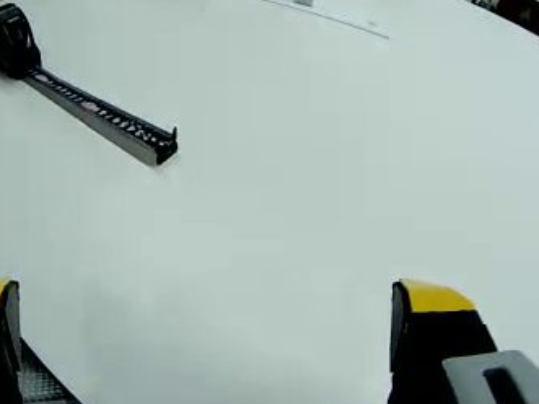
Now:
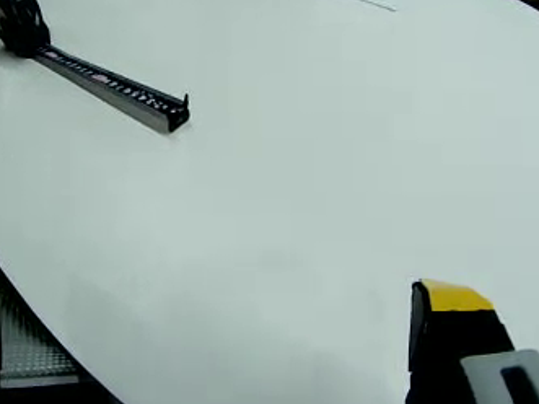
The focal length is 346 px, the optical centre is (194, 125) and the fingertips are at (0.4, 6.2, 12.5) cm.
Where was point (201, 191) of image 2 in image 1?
[187, 224]
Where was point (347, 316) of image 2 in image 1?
[329, 335]
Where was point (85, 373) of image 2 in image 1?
[72, 398]
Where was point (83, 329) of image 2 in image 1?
[69, 355]
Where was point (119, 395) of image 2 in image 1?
out of view
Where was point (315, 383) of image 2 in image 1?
[294, 396]
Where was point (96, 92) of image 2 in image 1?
[86, 120]
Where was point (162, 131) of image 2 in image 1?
[150, 164]
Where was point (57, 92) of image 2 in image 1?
[47, 117]
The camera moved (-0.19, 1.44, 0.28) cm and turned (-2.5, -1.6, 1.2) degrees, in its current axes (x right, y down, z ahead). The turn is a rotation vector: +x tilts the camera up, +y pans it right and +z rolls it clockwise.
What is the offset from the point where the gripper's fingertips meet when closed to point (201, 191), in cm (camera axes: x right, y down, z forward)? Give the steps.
Same point in image 1: (187, 224)
Lens distortion: too large to triangulate
Estimated depth ≈ 23.3 cm
Right of the camera = (x − centre x) × depth / focal length = (201 − 194) × 23.3 / 346 = 0.5 cm
Down from the camera = (y − centre y) × depth / focal length = (191 − 125) × 23.3 / 346 = 4.4 cm
Offset = (right, down, depth) − fingertips = (0.5, 4.4, 23.3) − (0.4, 6.2, 12.5) = (0.1, -1.8, 10.8) cm
Would closing now pinch that exact spot? no
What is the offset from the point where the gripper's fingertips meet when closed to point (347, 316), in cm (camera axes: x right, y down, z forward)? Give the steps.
Same point in image 1: (329, 335)
Lens distortion: too large to triangulate
Estimated depth ≈ 15.9 cm
Right of the camera ≈ 8.6 cm
Down from the camera ≈ 10.8 cm
Offset = (right, down, depth) − fingertips = (8.6, 10.8, 15.9) − (0.4, 6.2, 12.5) = (8.2, 4.6, 3.4) cm
Would closing now pinch that exact spot? no
